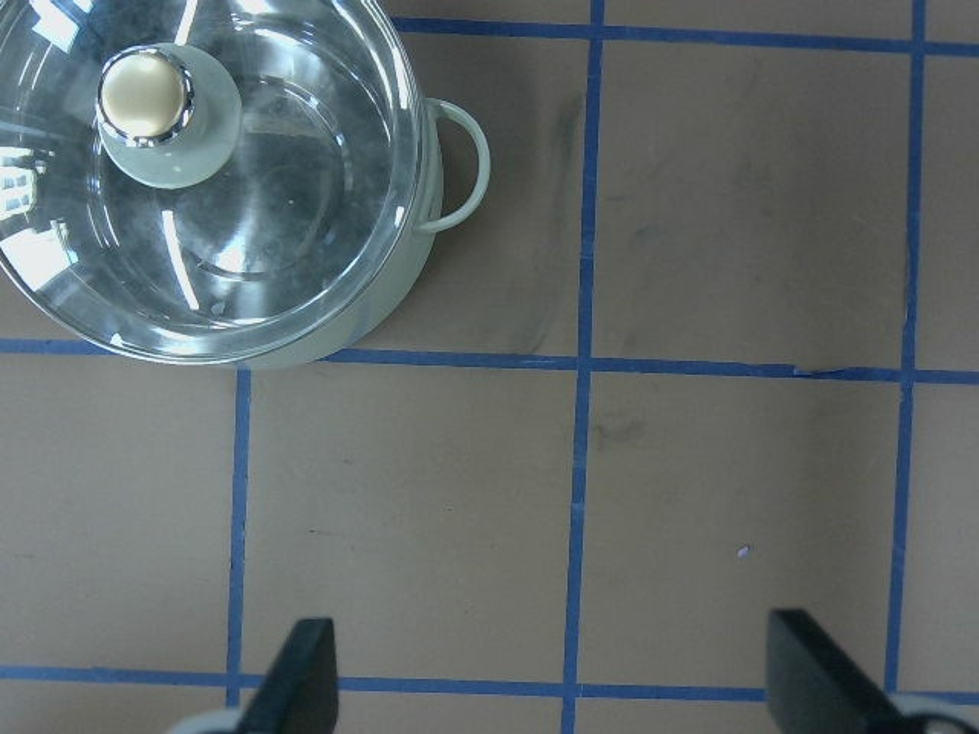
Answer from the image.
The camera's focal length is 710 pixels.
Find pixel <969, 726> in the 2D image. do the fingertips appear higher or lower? Higher.
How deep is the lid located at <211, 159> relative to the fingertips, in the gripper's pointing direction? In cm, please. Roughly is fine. 19 cm.
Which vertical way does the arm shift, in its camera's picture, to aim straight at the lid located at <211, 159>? Up.
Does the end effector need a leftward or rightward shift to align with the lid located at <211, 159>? Left.
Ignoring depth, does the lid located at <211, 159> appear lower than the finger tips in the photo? No.
